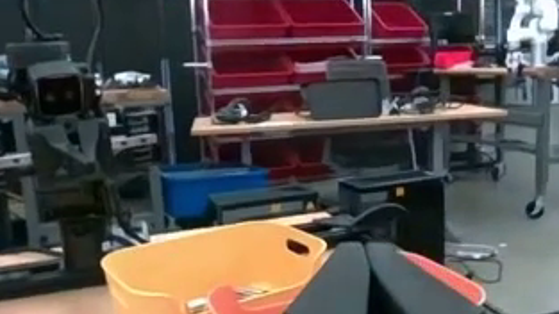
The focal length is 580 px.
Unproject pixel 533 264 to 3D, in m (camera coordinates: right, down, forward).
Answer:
(1.297, 0.552, 2.889)

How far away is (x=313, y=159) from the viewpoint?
356.7cm

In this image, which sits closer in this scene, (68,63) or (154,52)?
(68,63)

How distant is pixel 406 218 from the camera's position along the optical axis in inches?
33.51

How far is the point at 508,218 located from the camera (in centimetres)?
364.2

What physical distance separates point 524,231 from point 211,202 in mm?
1995

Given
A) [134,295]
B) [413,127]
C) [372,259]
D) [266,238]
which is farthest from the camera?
[413,127]

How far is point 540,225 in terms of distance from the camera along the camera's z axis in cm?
348.6

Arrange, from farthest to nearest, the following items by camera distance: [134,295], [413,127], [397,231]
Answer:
1. [413,127]
2. [397,231]
3. [134,295]

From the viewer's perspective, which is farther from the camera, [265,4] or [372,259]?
[265,4]

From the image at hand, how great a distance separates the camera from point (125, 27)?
11.418ft

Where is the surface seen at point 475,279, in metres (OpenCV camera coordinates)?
(0.954, 0.593, 2.758)

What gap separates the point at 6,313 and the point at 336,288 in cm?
66.8

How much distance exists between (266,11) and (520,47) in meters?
1.598

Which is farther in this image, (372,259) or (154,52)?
(154,52)

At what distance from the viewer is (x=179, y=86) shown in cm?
356.9

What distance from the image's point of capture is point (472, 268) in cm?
287.5

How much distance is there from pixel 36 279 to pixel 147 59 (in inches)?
116.15

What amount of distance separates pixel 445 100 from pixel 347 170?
2.703 ft

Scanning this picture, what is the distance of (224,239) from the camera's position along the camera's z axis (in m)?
0.671

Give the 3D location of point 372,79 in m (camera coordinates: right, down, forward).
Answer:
(0.530, -0.438, 3.273)

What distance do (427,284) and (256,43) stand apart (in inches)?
138.11

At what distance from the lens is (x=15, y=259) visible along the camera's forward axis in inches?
32.29
